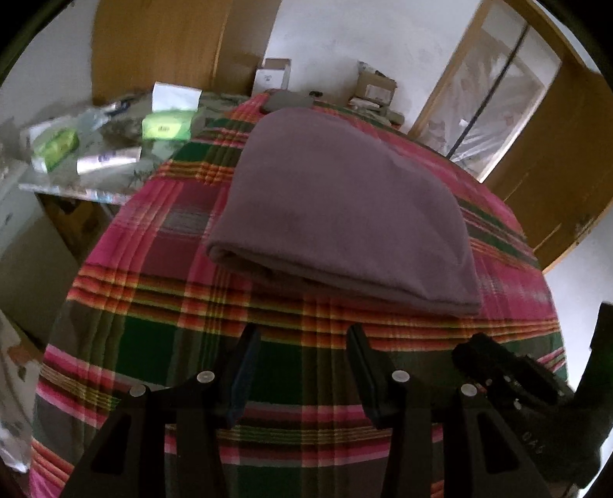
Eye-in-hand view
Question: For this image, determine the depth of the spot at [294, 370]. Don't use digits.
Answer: One hundred twenty-seven millimetres.

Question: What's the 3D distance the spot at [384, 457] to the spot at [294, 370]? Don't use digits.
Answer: Eighty-eight millimetres.

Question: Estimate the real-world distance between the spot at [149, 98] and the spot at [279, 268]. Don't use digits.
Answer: Eight hundred eighty-nine millimetres.

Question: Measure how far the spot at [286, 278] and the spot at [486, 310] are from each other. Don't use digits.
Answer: Two hundred thirty-seven millimetres.

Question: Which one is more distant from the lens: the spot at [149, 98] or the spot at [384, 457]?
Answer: The spot at [149, 98].

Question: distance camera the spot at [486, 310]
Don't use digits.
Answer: Two hundred nine millimetres.

